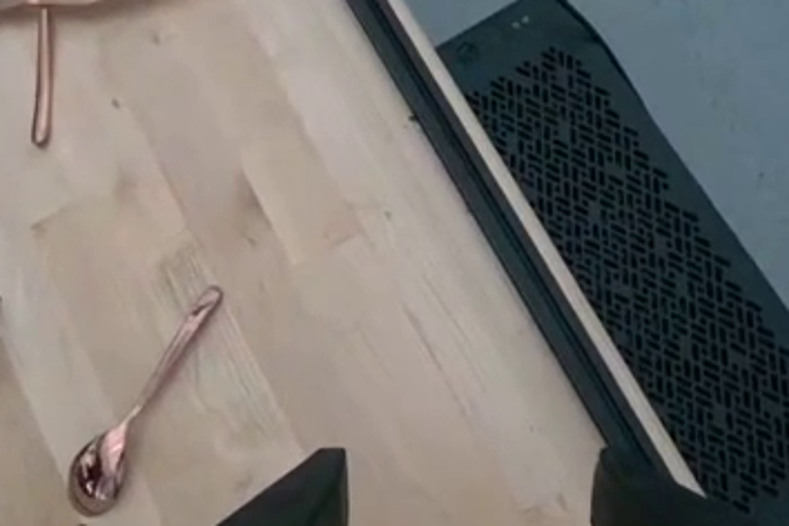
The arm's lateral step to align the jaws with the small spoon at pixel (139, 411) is 170 mm to the left.
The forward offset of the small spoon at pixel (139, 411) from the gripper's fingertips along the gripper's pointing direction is 311 mm.
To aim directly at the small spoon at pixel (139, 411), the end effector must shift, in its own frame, down.
